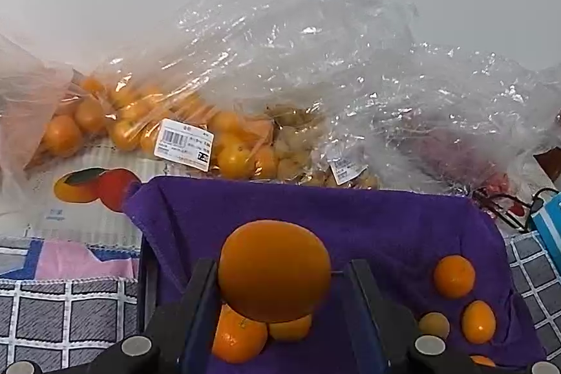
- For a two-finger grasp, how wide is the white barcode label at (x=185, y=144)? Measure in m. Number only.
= 0.036
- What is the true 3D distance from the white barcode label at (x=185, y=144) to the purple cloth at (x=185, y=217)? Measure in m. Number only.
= 0.078
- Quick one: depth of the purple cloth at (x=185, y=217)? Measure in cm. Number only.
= 31.3
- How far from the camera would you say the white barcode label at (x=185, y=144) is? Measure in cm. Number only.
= 35.9
